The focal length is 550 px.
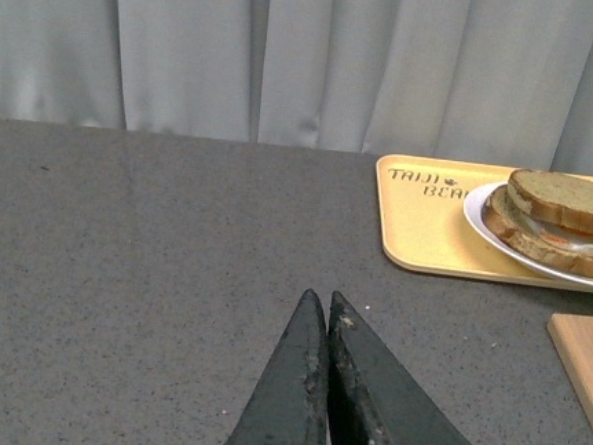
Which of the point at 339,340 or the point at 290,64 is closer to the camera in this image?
the point at 339,340

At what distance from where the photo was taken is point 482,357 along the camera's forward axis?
0.47m

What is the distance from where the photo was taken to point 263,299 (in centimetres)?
50.2

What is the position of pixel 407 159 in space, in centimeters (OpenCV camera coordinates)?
(14.8, -8.5, 74.1)

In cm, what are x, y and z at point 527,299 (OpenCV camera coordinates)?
(22.0, 7.3, 53.9)

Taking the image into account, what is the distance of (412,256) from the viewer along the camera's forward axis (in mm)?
572

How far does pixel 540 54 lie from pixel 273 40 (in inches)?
12.68

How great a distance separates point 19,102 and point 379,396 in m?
0.81

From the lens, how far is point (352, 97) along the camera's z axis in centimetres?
71.5

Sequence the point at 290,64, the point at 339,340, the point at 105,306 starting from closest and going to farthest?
the point at 339,340 < the point at 105,306 < the point at 290,64

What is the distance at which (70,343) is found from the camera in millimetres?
434

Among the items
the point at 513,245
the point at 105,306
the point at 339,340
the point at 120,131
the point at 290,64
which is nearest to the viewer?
the point at 339,340

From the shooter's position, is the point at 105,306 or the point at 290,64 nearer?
the point at 105,306

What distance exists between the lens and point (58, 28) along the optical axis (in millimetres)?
674

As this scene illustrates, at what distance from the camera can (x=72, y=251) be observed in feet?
1.74

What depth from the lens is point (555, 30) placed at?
0.65m

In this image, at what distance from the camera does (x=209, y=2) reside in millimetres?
645

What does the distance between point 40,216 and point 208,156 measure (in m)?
0.23

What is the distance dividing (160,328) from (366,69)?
0.42m

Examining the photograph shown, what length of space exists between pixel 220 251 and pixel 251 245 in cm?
3.3

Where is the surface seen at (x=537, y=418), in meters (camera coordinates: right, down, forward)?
(0.179, 0.146, 0.423)

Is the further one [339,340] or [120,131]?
[120,131]

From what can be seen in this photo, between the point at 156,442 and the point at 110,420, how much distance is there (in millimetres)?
38
